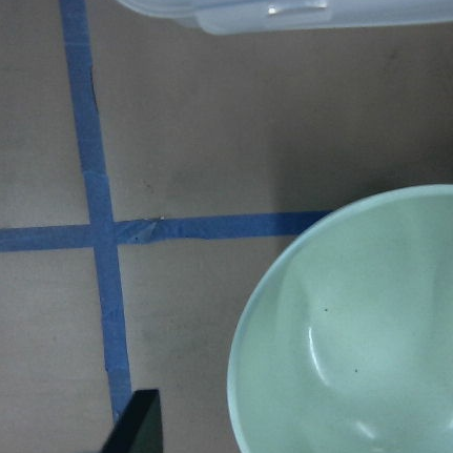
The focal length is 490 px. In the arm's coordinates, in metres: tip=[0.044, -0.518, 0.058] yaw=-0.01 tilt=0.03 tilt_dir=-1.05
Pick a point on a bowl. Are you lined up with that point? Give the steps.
Bowl: pixel (420, 291)
Where the gripper would land: (296, 344)
Error right in the image ≈ 0.055 m
Error up in the image ≈ 0.019 m
Image right, in the arm's axes = (cos(yaw), sin(yaw)) = (cos(-0.01), sin(-0.01)) = (1.000, -0.010)
Image up, in the arm's axes = (-sin(yaw), cos(yaw)) = (0.010, 1.000)
Move = error right · image right + error up · image up = 0.055 · (1.000, -0.010) + 0.019 · (0.010, 1.000) = (0.055, 0.018) m
Goal = tip + move = (0.044, -0.518) + (0.055, 0.018) = (0.099, -0.500) m
Distance to move = √(0.055² + 0.018²) = 0.058 m
Lined up (within 0.02 m)? 0.058 ≥ 0.02, so no
